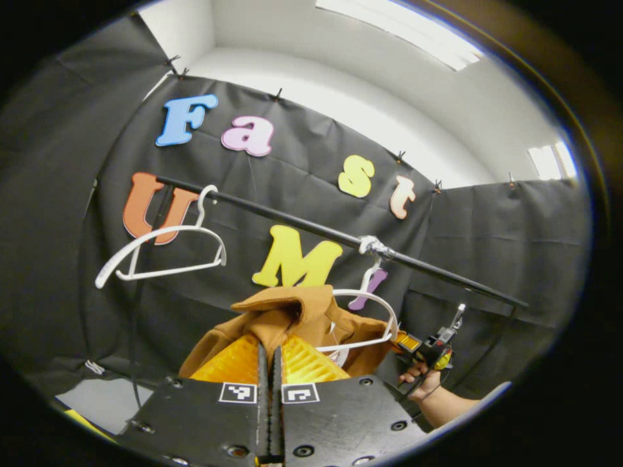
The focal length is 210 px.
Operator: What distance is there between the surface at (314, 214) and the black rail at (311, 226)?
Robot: 55.3 cm
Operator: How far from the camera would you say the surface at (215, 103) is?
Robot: 68.5 cm
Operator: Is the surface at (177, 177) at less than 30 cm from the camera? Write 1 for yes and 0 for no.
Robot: 0
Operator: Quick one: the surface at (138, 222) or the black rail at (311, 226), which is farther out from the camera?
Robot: the surface at (138, 222)
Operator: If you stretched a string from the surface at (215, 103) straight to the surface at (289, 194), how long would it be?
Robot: 59.7 cm
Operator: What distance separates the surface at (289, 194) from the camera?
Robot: 82.9 cm
